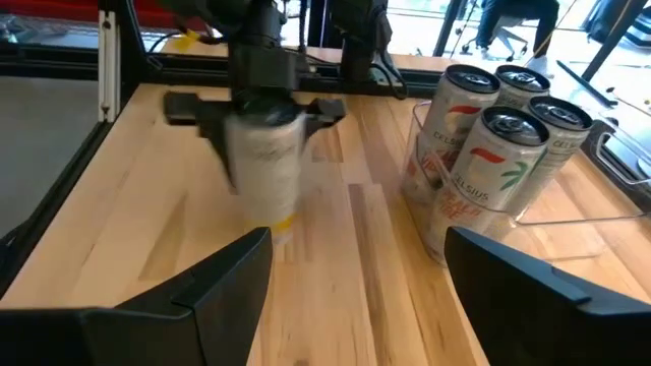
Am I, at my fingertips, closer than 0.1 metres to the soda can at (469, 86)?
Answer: No.
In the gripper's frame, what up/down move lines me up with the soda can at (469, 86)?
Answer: 0.032 metres up.
